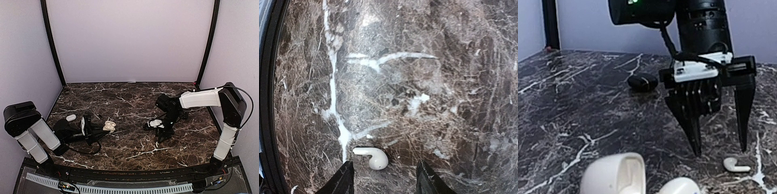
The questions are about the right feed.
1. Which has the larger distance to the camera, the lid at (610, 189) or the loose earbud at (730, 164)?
The loose earbud.
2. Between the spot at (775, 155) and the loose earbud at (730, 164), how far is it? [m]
0.068 meters.
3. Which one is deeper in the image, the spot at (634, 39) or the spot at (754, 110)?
The spot at (634, 39).
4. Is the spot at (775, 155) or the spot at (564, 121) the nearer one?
The spot at (775, 155).
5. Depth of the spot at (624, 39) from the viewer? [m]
0.872 meters.
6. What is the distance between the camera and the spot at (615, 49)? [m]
0.898 meters.
